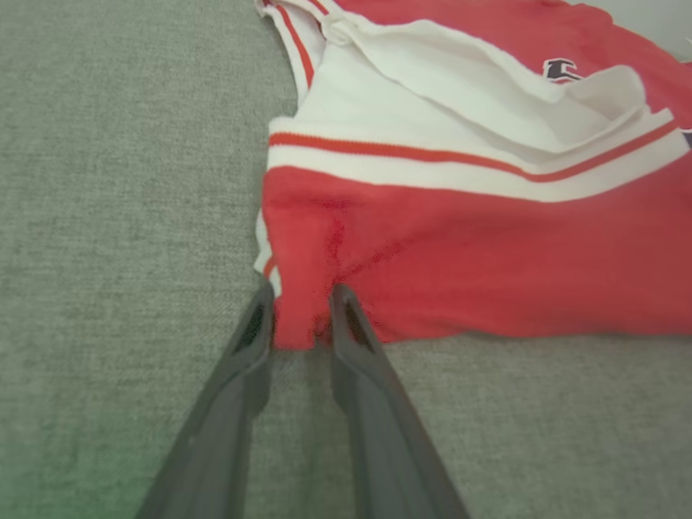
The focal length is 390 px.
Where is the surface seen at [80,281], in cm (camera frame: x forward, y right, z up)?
(9.1, -6.7, -0.5)

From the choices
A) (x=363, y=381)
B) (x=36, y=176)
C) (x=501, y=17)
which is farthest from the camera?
(x=501, y=17)

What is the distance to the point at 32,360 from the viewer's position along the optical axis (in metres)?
0.08

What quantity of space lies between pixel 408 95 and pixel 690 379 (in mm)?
139

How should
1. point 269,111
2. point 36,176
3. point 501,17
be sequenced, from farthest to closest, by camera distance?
point 501,17, point 269,111, point 36,176

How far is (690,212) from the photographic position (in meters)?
0.16

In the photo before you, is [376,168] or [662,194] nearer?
[376,168]

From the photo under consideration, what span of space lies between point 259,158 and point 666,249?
146 mm

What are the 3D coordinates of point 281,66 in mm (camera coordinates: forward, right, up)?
(164, -27, 80)

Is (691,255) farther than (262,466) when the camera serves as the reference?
Yes

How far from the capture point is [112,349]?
0.09m

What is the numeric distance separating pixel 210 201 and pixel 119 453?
0.07m

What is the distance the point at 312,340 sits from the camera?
0.315 ft

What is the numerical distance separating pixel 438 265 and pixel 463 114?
65 millimetres

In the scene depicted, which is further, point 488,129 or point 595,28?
point 595,28

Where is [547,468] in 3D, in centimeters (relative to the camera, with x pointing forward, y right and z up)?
(10.4, 5.3, -5.5)

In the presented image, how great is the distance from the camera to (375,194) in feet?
0.36

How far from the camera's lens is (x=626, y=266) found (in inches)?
5.39

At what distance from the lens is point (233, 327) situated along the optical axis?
97 millimetres

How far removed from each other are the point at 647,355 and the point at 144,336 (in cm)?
15.8

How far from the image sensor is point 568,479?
0.10 m

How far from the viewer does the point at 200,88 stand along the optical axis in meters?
0.14

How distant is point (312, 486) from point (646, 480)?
9.7 cm
